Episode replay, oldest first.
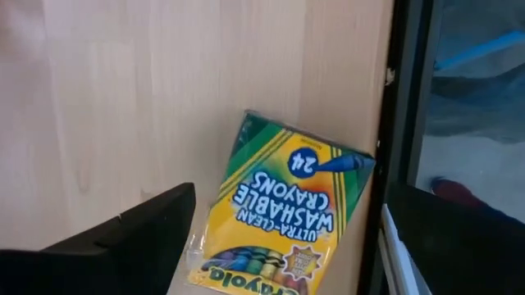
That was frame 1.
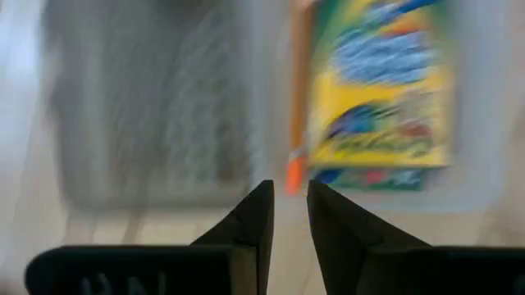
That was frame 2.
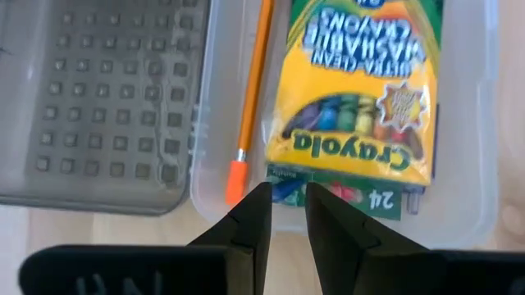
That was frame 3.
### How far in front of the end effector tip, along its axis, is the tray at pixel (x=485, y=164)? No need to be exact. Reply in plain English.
Along where the gripper points, the separation between its tips and the tray at pixel (x=485, y=164) is 40 mm.

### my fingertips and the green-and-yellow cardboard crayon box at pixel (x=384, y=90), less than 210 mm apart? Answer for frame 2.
yes

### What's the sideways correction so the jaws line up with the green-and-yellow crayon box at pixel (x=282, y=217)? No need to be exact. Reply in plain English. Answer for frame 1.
Measured left/right from the fingertips, the green-and-yellow crayon box at pixel (x=282, y=217) sits 1 mm left.

